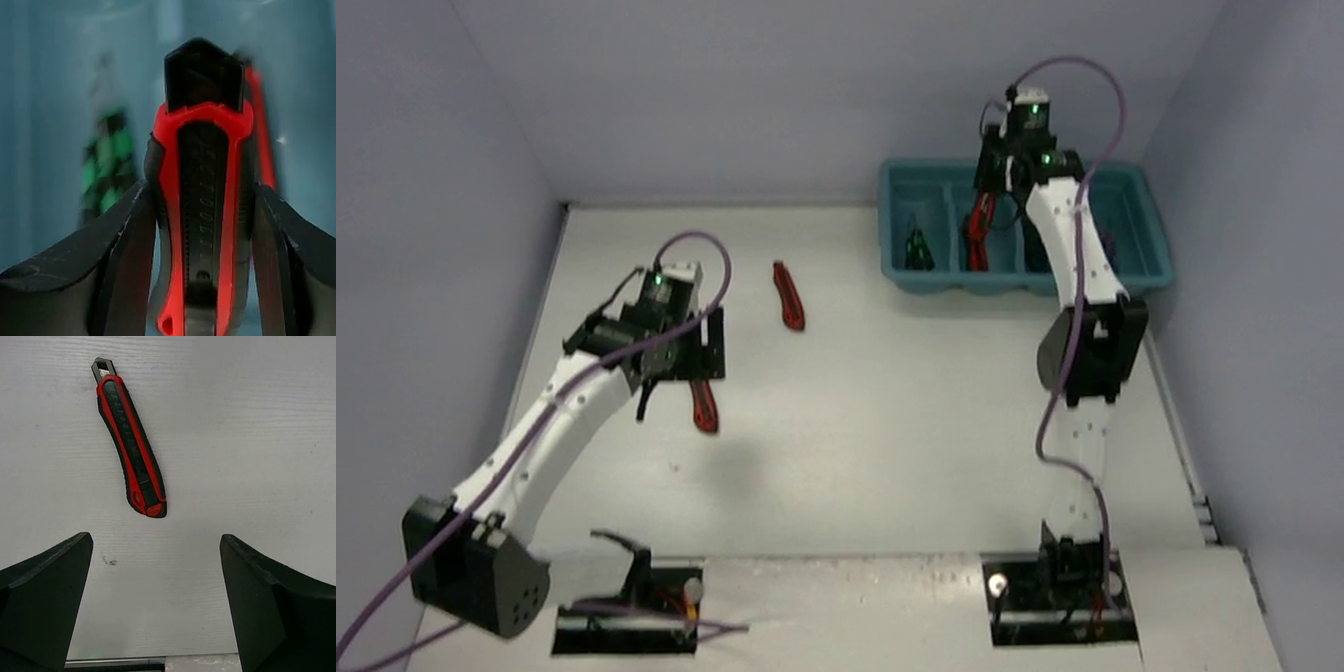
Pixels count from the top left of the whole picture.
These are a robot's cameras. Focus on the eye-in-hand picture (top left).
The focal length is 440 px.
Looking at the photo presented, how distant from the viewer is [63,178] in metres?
0.351

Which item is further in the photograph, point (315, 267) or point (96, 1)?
point (96, 1)

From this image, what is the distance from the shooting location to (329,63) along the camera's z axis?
0.298 metres

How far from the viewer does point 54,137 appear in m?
0.347

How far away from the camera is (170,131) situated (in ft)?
0.396

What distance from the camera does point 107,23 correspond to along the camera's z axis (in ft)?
1.147

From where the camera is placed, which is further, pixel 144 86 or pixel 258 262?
pixel 144 86

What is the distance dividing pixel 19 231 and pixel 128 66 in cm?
14.8

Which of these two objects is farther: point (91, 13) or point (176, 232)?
point (91, 13)

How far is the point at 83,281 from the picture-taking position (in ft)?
0.226

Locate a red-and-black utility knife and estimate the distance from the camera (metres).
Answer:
(203, 232), 0.134 metres

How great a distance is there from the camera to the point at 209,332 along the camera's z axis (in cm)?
15.5

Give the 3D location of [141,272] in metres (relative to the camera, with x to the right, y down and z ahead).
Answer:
(-0.006, 0.027, 0.115)

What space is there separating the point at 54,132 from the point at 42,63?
0.179 feet

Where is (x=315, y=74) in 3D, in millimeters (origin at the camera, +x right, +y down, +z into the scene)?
(109, -69, 310)

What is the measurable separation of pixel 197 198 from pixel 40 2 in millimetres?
251

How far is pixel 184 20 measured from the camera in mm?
300

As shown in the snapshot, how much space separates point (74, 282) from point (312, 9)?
0.982 ft
